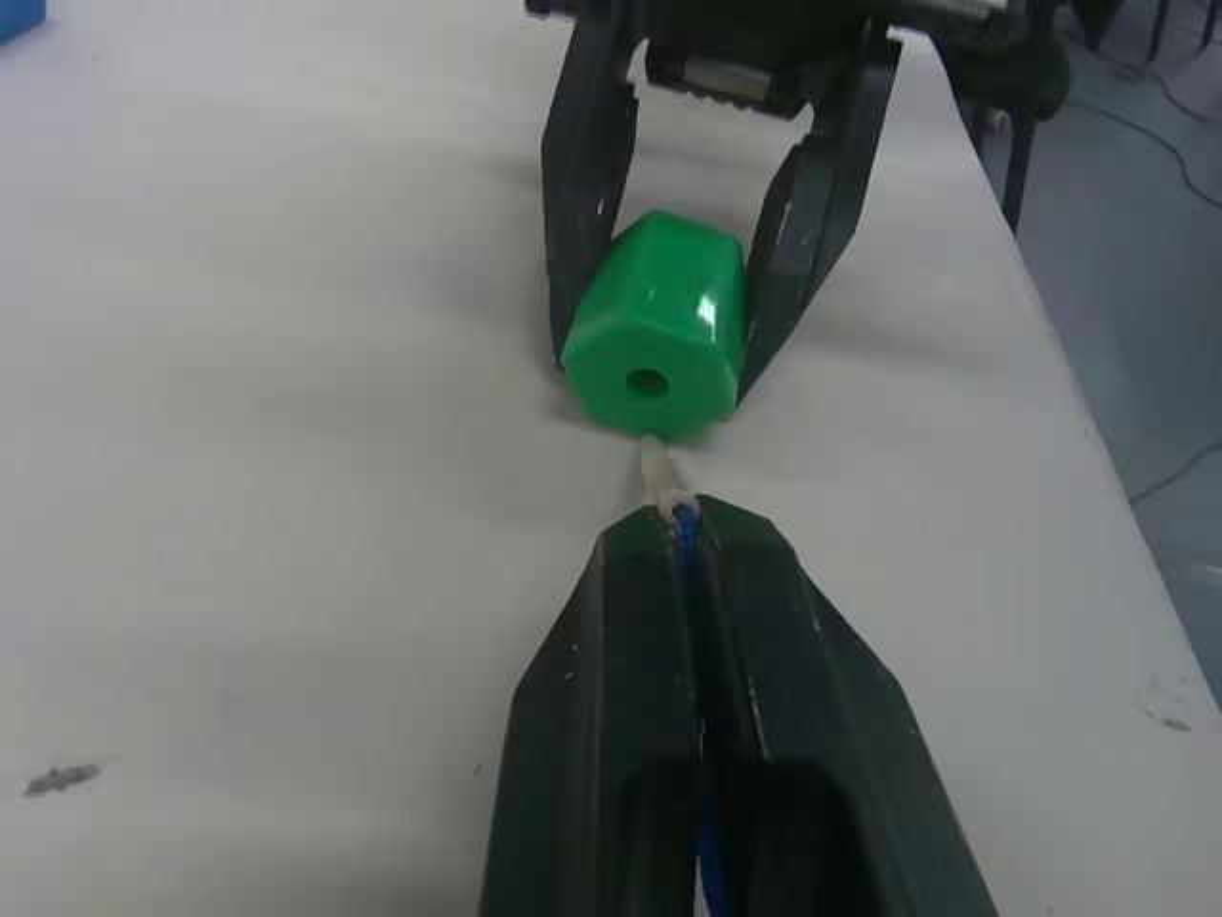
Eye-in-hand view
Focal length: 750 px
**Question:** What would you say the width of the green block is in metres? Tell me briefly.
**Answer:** The green block measures 0.029m across.

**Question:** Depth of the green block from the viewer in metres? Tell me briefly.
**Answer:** The estimated depth of the green block from the camera is 0.124m.

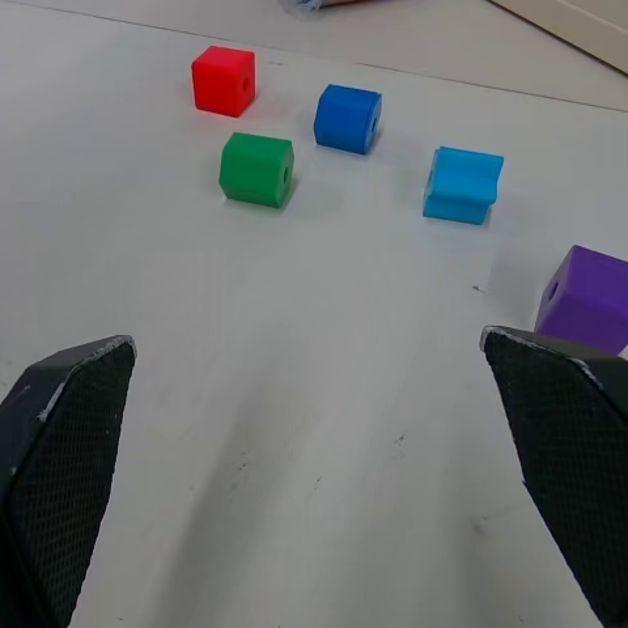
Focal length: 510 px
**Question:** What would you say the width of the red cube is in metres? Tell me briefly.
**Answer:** The red cube measures 0.039m across.

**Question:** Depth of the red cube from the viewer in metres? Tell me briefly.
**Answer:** The estimated depth of the red cube from the camera is 0.299m.

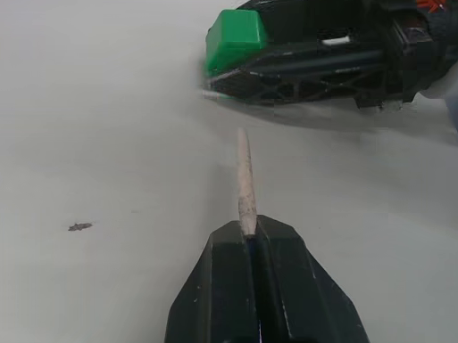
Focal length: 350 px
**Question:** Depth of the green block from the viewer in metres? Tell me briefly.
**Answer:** The estimated depth of the green block from the camera is 0.148m.

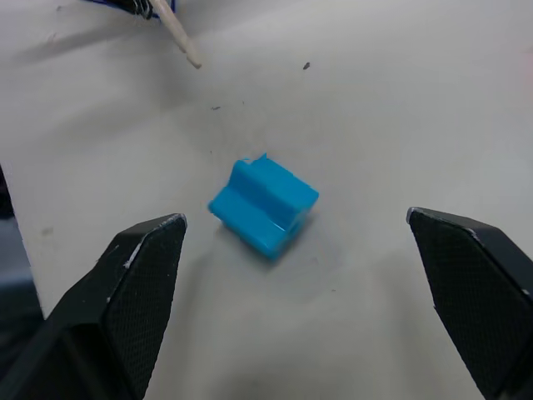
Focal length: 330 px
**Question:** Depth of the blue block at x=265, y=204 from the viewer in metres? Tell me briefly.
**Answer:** The estimated depth of the blue block at x=265, y=204 from the camera is 0.120m.

